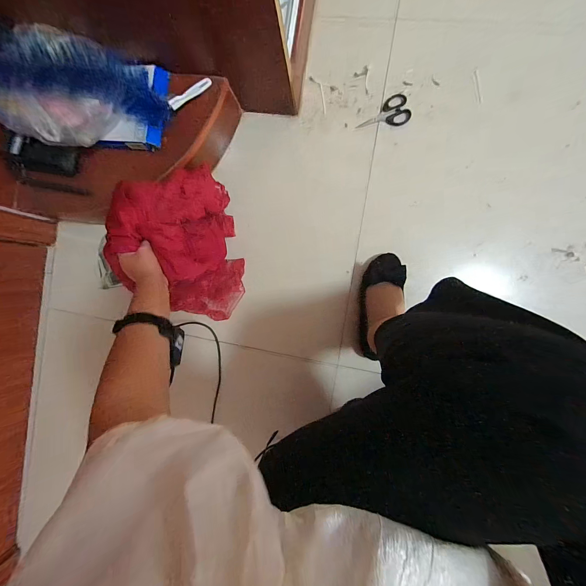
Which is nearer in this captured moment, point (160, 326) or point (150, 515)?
point (150, 515)

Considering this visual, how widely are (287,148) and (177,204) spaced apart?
0.31 metres

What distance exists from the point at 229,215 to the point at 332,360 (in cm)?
43.3

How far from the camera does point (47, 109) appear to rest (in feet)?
1.58

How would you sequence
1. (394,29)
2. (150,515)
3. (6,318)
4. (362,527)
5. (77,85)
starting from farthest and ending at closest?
(6,318), (394,29), (77,85), (362,527), (150,515)

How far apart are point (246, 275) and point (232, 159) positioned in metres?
0.29

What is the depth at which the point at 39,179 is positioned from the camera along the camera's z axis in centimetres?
61.0

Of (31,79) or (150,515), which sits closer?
(150,515)

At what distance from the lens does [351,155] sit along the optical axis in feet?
2.08

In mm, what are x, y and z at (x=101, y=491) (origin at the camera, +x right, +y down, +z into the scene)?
(-128, 133, 181)

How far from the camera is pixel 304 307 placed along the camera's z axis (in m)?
0.67

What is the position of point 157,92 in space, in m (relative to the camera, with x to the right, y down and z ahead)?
(-0.270, -0.398, 0.535)

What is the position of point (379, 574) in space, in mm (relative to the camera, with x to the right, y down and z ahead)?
(52, 169, 162)

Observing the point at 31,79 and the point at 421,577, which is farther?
the point at 31,79

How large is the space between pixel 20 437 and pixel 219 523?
3.153 ft

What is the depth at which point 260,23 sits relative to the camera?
1.784 ft

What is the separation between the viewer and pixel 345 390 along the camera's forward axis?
63.9 cm

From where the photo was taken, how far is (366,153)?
2.061 ft

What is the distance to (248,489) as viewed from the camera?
0.574 feet

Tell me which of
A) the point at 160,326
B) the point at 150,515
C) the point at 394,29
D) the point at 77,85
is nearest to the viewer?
the point at 150,515

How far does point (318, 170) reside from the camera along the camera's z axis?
0.65 metres

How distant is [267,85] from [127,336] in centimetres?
61.3

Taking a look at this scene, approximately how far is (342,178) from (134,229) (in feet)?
1.51
